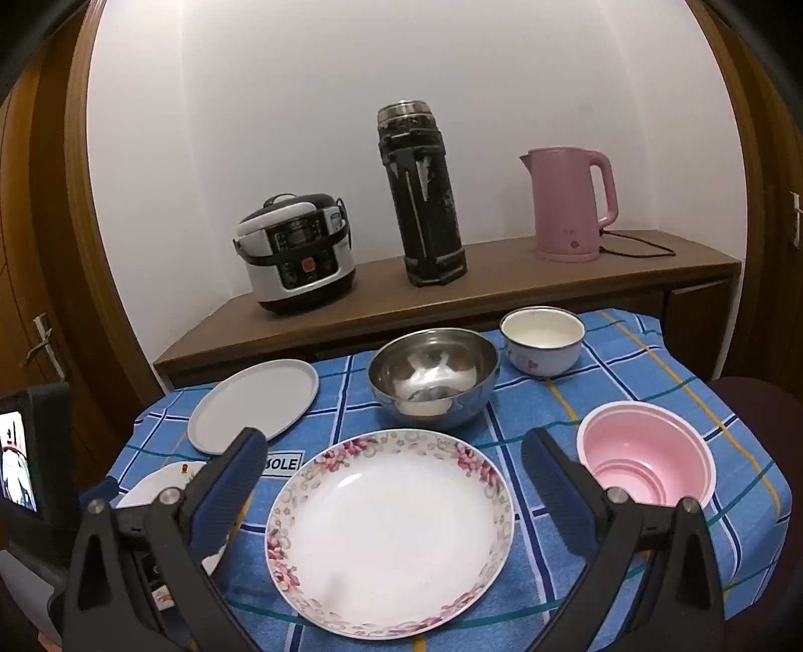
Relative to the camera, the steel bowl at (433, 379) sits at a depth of 12.7 inches.
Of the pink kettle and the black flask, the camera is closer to the black flask.
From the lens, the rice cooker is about 19.2 inches away.
